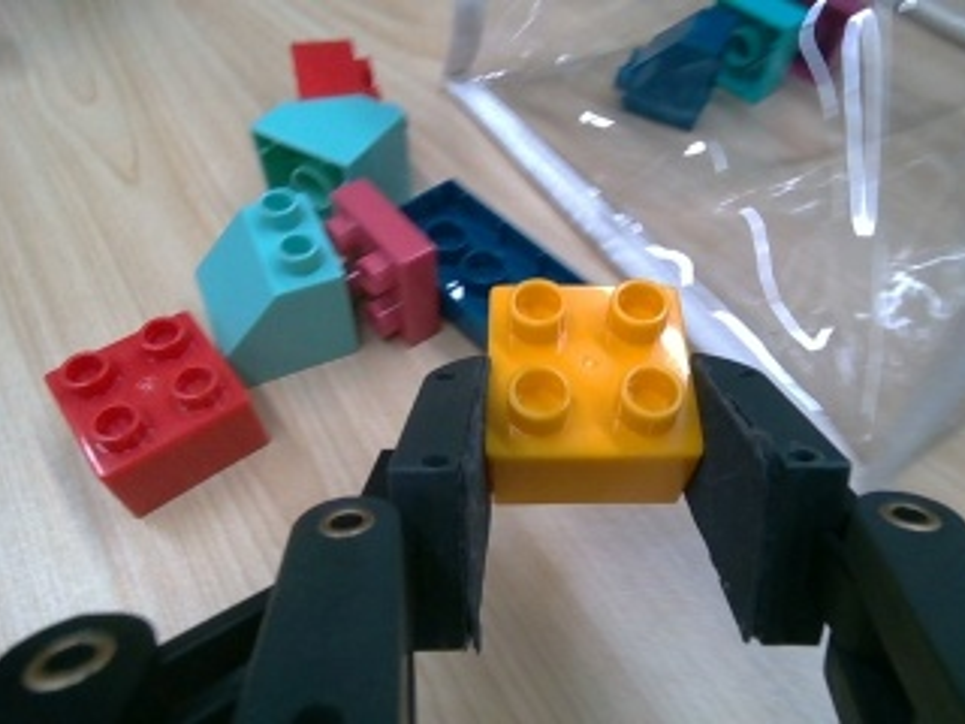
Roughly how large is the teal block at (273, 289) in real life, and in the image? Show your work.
True span ~ 4.1 cm
Endpoints: (247, 208), (300, 368)
Span in the image = sqrt((300 - 247)**2 + (368 - 208)**2) = 169 px
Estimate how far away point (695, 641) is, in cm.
13.7
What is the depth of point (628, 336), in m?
0.105
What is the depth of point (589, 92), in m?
0.254
